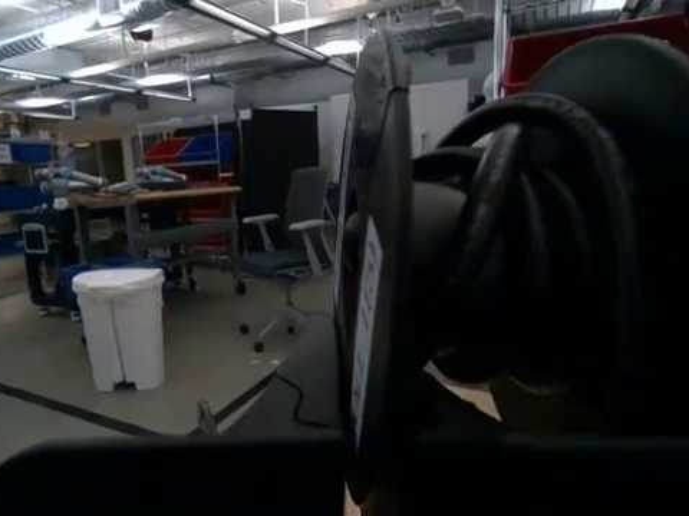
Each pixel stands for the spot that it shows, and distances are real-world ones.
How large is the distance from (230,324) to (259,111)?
2.242 meters

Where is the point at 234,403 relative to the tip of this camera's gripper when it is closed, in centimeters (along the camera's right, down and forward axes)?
(-54.2, 69.6, 212.1)

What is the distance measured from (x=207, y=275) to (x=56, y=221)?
67.28 inches

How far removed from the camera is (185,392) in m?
2.341

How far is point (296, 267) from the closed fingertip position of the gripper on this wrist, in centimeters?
286.6

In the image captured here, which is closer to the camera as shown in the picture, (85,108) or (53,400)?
(53,400)

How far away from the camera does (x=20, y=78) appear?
16.252ft

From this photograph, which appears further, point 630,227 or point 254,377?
point 254,377

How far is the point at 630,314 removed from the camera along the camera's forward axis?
7.8 centimetres

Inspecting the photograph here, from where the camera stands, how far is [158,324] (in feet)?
7.918

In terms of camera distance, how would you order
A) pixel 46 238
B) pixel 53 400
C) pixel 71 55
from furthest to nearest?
pixel 71 55
pixel 46 238
pixel 53 400

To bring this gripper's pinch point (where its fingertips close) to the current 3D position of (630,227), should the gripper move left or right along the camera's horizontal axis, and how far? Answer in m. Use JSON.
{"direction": "right", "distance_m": 0.046}

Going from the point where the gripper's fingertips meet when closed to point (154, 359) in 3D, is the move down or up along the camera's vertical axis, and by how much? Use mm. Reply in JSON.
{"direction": "down", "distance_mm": 526}

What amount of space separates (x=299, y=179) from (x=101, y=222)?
1590 millimetres

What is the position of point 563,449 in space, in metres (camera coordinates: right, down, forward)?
(0.017, 0.015, 0.037)

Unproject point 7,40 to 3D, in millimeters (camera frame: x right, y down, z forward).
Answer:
(-3502, -2269, 4502)

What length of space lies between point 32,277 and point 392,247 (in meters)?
4.237

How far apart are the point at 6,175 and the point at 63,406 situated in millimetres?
3496

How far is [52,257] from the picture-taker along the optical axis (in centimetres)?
336.6

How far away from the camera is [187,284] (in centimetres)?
439.6

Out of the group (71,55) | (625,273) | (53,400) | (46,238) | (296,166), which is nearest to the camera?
(625,273)

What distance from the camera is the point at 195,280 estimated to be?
4392 millimetres

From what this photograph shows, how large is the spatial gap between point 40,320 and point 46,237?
0.681 m

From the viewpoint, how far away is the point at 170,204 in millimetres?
3790

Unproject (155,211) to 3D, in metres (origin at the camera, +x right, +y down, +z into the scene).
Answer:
(-1.576, -0.389, 3.741)

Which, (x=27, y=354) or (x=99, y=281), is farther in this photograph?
(x=27, y=354)

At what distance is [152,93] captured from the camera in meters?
5.362
